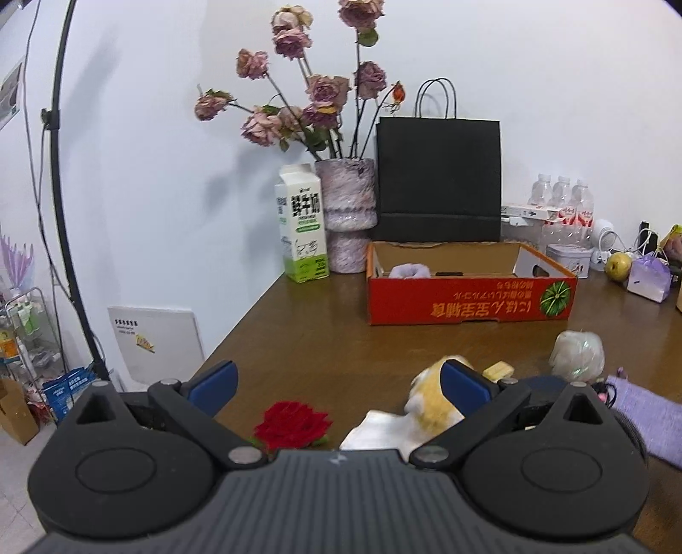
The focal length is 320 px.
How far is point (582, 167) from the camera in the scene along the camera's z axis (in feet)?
2.015

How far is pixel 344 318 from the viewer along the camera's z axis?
0.479 meters

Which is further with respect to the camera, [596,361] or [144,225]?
[144,225]

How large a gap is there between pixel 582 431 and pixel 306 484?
0.066 metres

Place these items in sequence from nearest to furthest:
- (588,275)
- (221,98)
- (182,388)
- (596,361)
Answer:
(182,388) < (596,361) < (221,98) < (588,275)

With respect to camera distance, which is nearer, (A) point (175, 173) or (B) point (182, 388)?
(B) point (182, 388)

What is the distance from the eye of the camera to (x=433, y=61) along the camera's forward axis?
0.596 meters

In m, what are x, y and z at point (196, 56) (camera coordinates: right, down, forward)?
(-0.395, -0.629, 0.647)

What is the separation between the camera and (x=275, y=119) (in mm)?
504

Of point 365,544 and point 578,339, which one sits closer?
point 365,544

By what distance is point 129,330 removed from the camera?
0.977m

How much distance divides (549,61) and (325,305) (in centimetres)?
83.1

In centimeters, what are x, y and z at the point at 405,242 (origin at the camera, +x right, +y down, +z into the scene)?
(13.4, -8.5, 63.9)

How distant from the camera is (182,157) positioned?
75.5 centimetres

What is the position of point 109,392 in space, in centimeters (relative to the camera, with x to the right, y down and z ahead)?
(-7.0, 3.3, 7.4)

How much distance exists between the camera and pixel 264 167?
2.435 ft

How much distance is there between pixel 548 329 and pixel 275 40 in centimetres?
61.5

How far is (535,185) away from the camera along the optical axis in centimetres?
65.2

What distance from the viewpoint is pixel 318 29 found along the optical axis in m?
0.600

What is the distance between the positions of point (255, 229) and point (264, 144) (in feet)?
1.034

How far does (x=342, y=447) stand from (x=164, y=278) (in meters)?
0.873

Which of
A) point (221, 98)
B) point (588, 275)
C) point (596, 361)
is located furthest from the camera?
point (588, 275)

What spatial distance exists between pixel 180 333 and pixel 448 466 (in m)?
1.043
